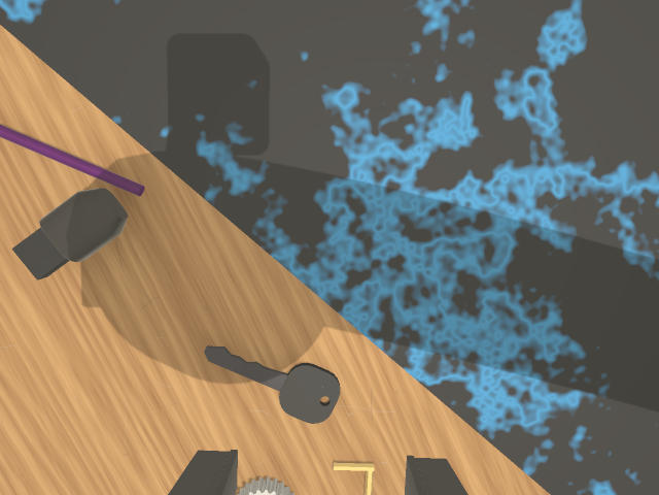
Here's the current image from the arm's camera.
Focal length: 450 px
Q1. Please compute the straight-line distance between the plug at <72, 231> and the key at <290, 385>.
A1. Looks like 9.7 cm.

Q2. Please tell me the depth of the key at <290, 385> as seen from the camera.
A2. Looks like 17.7 cm.

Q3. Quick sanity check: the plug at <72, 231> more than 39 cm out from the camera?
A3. no

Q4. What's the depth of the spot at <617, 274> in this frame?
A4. It's about 17.7 cm away.

